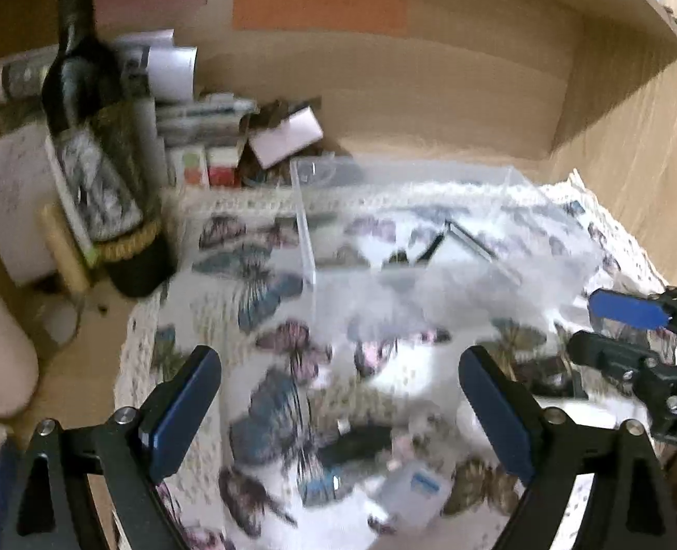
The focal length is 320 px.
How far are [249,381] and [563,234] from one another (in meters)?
0.308

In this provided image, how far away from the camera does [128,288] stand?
23.7cm

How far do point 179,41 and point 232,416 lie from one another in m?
0.375

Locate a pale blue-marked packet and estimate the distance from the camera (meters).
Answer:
(412,490), 0.124 meters

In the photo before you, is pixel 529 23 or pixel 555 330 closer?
pixel 555 330

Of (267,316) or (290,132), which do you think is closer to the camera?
(267,316)

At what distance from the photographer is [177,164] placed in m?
0.252

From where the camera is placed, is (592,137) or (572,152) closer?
(592,137)

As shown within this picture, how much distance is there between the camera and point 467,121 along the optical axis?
0.405 m

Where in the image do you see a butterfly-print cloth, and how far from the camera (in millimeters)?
(263,291), 253 millimeters

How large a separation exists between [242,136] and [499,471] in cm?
33.9

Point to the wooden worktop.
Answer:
(625, 143)

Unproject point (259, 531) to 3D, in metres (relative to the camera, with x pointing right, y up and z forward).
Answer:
(-0.042, -0.138, 0.127)

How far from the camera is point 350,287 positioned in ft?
0.594

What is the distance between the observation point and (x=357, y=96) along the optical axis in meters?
0.355

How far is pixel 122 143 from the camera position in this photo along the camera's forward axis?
17.0 centimetres

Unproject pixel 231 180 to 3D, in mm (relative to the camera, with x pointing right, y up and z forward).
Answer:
(-103, 89, 284)

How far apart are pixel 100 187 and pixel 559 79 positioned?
62.8 cm

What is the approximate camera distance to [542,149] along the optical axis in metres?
0.457

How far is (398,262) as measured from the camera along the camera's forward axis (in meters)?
0.299
